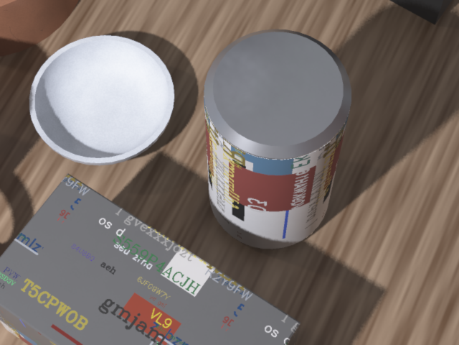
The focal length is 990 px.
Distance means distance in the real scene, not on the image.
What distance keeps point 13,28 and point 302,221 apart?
0.203 metres

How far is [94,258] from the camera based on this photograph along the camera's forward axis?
1.514 ft

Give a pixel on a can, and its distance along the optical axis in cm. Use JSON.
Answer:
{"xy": [274, 135], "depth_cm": 43.1}

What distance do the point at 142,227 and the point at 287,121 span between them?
0.292 feet

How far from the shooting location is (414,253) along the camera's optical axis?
0.538 m

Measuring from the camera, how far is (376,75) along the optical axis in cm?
58.3

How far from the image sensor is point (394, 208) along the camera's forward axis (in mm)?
549

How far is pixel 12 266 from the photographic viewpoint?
460 mm

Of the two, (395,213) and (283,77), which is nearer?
(283,77)

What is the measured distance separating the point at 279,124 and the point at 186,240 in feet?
0.428

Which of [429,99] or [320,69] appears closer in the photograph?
[320,69]

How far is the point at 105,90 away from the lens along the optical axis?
0.575m

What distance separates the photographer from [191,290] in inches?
17.91

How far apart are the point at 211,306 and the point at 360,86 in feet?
0.623

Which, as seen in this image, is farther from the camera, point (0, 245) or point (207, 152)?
point (0, 245)

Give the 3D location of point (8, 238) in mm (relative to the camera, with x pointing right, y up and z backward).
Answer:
(-120, -36, -542)

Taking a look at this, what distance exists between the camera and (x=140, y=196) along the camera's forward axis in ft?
1.811

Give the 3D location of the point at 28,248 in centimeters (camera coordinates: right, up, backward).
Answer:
(-9.4, -3.5, -46.4)
